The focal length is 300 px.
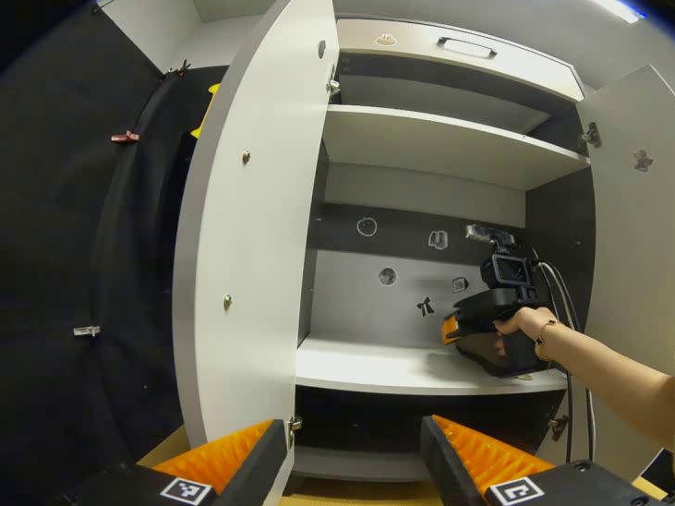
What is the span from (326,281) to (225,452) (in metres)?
0.60

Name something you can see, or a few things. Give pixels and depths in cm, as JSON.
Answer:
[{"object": "shoe cabinet", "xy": [447, 145], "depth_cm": 51.7}]

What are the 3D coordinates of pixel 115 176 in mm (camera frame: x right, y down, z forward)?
(-805, -342, 821)

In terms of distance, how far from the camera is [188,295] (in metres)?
0.14

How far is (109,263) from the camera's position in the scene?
0.80 m

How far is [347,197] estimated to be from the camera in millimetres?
708

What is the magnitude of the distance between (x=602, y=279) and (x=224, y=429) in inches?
21.99

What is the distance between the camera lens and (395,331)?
2.204ft

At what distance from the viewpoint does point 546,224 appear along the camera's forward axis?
1.836 feet

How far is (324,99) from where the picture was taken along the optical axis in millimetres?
404

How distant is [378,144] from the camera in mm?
571

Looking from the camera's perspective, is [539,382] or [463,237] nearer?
[539,382]

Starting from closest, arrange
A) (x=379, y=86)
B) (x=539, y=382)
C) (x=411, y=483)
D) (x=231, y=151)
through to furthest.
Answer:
(x=231, y=151) → (x=539, y=382) → (x=411, y=483) → (x=379, y=86)

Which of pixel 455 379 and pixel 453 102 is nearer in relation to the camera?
pixel 455 379

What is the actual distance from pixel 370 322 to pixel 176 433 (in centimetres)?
59.8

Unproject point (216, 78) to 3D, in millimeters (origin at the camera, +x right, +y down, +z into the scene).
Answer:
(-510, -841, 958)

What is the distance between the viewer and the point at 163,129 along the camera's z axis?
89.6 cm

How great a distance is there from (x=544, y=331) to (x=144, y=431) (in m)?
1.29
